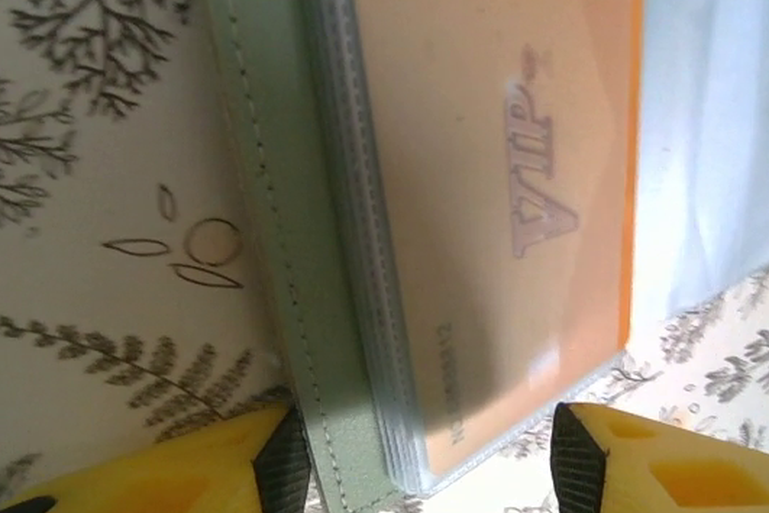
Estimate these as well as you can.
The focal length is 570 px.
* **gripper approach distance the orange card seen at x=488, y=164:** 0.8 cm
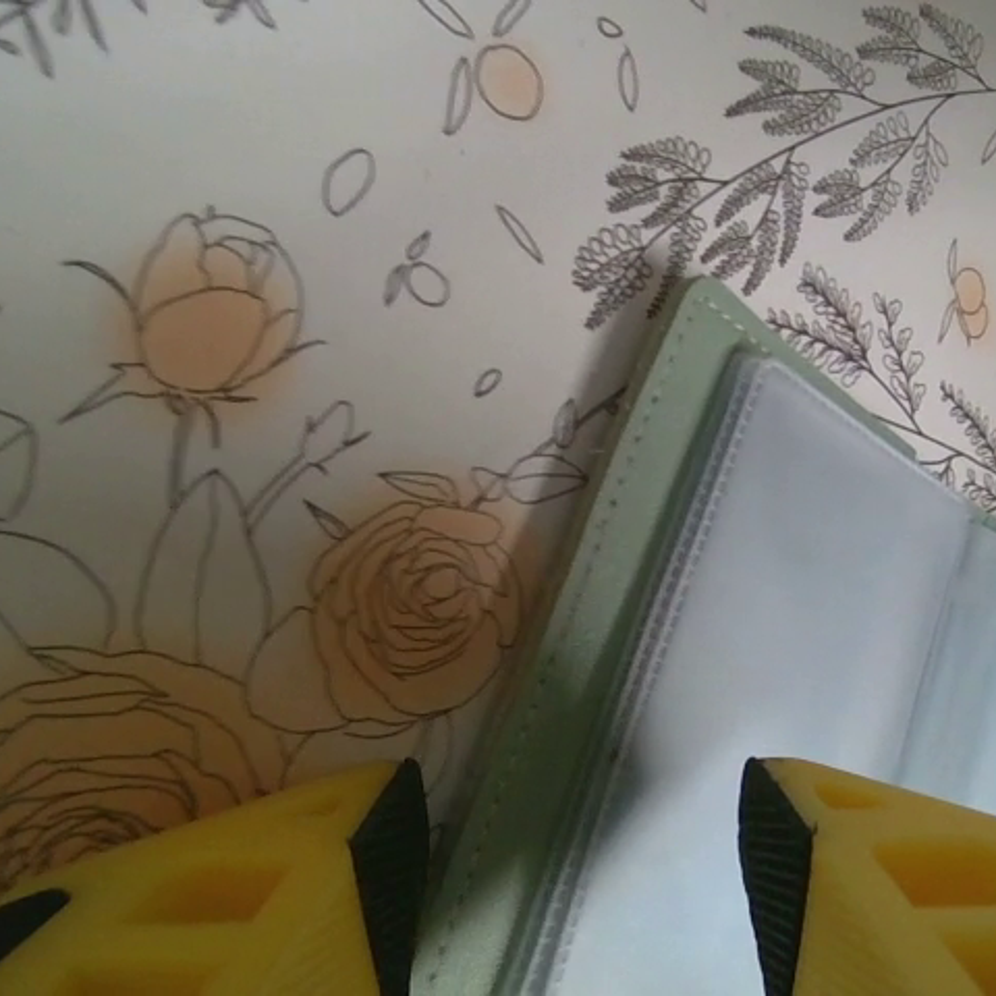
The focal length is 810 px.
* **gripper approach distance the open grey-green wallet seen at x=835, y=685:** 3.4 cm
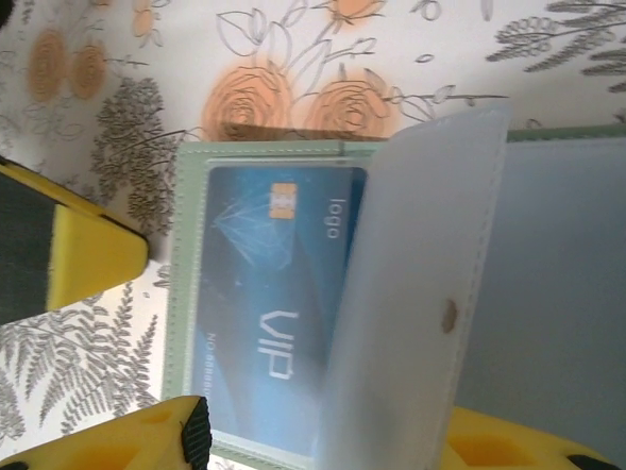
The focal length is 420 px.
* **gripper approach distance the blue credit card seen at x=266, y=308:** 4.0 cm
